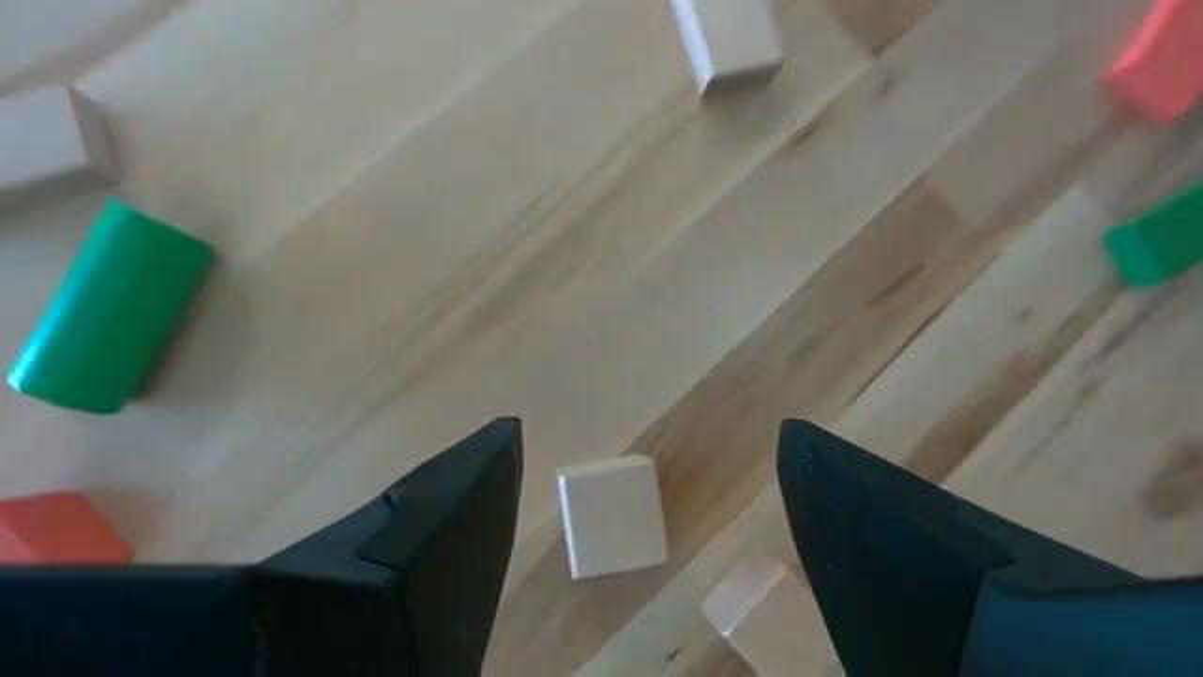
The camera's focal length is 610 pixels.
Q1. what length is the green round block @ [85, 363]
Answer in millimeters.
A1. It measures roughly 61 mm.

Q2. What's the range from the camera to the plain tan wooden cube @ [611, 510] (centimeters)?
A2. About 21.1 cm from the camera.

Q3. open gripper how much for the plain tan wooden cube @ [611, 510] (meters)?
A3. I'd say 0.033 m.

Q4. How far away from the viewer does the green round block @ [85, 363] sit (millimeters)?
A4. Roughly 179 mm from the viewpoint.

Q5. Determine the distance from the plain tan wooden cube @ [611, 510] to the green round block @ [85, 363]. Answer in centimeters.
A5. Approximately 16.8 cm.

